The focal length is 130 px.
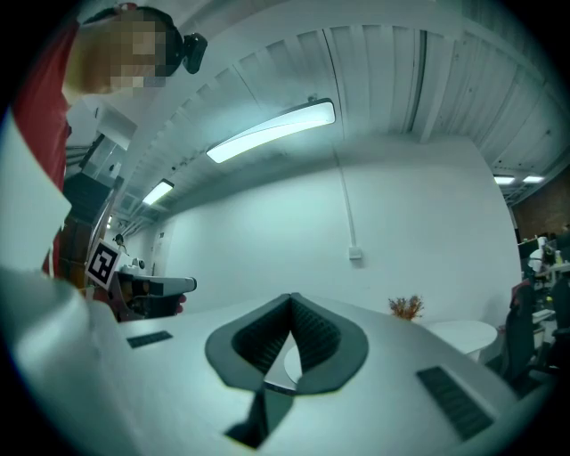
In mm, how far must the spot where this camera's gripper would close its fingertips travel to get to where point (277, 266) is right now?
1130

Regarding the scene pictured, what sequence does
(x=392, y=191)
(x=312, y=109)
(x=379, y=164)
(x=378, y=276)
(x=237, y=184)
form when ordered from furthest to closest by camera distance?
(x=237, y=184), (x=379, y=164), (x=392, y=191), (x=378, y=276), (x=312, y=109)

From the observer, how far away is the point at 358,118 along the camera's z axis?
108.7 cm

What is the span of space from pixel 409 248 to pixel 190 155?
2.674m

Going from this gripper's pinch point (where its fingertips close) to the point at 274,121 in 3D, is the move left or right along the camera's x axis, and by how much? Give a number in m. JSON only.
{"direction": "left", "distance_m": 0.097}

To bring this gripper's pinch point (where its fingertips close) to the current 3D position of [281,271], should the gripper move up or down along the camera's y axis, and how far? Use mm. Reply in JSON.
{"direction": "down", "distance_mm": 344}

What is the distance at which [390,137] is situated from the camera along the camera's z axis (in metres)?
1.158

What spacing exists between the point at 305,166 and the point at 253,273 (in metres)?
1.286

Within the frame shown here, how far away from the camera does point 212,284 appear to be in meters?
1.405

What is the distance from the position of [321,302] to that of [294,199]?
38.29 inches

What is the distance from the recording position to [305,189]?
134.3cm

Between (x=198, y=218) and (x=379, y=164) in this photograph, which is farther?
(x=198, y=218)

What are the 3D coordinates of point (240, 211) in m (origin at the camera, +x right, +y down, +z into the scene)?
(-0.593, -0.186, 1.590)

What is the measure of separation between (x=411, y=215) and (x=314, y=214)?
2.771ft

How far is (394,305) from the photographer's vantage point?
0.680 m

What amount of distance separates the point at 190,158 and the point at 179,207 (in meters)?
1.327

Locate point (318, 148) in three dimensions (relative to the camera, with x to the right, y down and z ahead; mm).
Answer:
(361, -942, 1461)

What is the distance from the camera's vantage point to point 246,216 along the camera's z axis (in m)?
1.521

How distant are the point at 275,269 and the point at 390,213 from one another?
3.656ft

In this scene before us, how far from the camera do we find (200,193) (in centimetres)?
214.3

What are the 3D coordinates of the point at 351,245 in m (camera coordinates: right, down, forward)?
(0.506, 0.151, 1.015)

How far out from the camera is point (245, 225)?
1.485 meters

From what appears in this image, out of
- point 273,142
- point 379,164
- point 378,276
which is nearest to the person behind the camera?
point 378,276

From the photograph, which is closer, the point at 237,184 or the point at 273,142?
the point at 273,142

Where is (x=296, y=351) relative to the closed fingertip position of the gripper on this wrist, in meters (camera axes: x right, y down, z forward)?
(0.052, 0.674, 0.508)

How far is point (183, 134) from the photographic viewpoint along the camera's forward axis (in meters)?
1.178

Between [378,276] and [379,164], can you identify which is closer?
[378,276]
